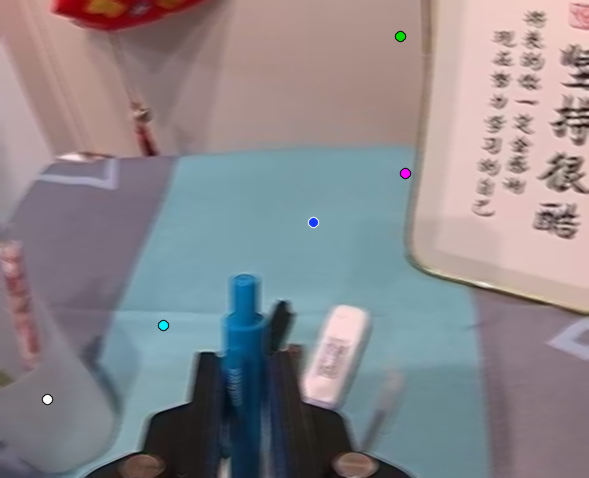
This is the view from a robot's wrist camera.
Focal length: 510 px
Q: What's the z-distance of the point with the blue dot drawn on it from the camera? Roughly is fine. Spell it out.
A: Forty-one centimetres
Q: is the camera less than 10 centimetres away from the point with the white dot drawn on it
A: Nope
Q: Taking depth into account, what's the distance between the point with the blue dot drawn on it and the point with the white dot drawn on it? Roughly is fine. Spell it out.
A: Twenty-four centimetres
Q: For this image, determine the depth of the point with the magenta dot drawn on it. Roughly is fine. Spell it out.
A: Forty-four centimetres
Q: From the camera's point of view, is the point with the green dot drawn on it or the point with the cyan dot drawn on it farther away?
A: The point with the green dot drawn on it
